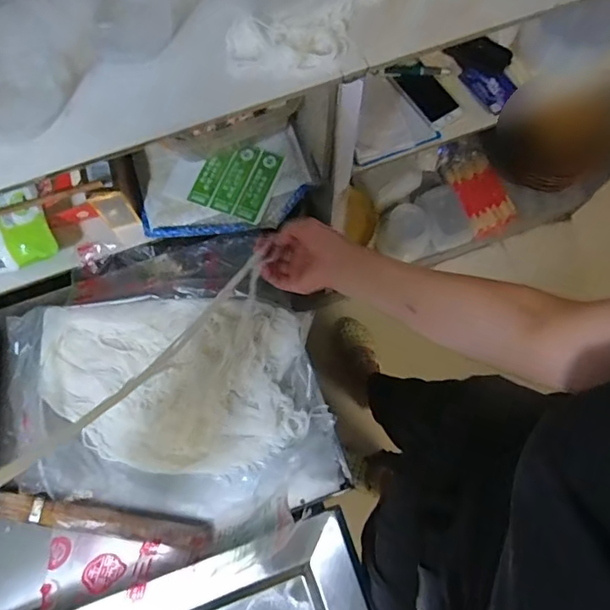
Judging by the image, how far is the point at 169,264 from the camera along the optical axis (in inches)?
29.43

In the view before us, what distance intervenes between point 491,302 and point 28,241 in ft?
1.967

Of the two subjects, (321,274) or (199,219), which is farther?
(199,219)

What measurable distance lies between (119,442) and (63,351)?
0.149 metres

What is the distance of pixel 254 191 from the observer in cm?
74.1

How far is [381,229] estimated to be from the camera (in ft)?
4.056

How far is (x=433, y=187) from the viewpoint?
134.4 centimetres

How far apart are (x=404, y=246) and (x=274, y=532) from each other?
2.841 feet

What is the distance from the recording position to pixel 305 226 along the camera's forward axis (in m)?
0.546

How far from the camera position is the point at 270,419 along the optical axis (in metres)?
0.673

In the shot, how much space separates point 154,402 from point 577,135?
100.7 centimetres

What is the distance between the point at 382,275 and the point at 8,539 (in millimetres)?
575

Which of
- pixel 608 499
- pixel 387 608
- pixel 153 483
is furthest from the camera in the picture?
pixel 153 483

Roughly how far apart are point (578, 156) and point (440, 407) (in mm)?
688

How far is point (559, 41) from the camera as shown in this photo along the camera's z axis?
72.0 centimetres

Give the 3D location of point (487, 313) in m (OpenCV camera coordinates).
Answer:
(0.156, 0.007, 0.429)

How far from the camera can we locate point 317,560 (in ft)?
1.861

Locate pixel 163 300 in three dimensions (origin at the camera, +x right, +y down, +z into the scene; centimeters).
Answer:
(-19.8, -0.7, 70.3)

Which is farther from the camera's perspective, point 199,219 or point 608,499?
point 199,219

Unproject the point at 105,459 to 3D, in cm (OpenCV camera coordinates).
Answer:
(-26.3, 20.4, 66.0)

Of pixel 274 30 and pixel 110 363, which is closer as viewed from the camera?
pixel 274 30

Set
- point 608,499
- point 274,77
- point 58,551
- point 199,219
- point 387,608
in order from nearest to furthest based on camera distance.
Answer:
1. point 608,499
2. point 387,608
3. point 274,77
4. point 58,551
5. point 199,219

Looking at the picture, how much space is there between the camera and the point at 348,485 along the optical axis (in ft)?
2.168
